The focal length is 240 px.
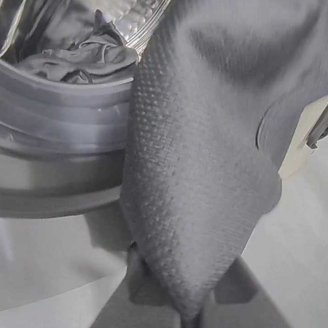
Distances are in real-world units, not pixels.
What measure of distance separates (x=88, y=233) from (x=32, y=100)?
15.5 centimetres

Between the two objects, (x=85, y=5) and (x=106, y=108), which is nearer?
(x=106, y=108)

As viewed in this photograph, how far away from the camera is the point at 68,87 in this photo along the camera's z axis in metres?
0.212

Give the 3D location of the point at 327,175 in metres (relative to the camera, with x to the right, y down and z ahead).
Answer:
(0.591, 0.073, 0.775)

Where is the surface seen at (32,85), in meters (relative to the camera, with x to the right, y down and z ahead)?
(-0.114, -0.060, 0.182)

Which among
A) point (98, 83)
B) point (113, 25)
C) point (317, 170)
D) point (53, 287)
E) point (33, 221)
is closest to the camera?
point (33, 221)

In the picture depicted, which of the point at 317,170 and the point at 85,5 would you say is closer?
the point at 85,5

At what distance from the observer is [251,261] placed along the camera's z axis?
0.487m

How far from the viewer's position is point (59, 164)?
0.601 ft

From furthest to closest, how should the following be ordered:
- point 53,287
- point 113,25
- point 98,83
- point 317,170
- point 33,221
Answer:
point 317,170
point 113,25
point 53,287
point 98,83
point 33,221

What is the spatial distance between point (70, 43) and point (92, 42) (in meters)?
0.044

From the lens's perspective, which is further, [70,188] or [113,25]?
[113,25]

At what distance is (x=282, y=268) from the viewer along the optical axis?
48.0 centimetres

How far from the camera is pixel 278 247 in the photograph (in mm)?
520

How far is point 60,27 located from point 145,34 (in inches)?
6.82

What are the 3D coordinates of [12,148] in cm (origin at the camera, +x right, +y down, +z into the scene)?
(-10.2, -0.5, 14.9)

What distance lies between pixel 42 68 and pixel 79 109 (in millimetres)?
72

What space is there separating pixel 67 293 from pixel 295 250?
477 millimetres

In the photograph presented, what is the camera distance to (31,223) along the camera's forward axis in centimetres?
20.2

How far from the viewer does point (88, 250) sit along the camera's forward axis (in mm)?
292

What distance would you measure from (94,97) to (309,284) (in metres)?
0.558

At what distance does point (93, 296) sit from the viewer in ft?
1.207

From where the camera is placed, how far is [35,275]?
269 millimetres
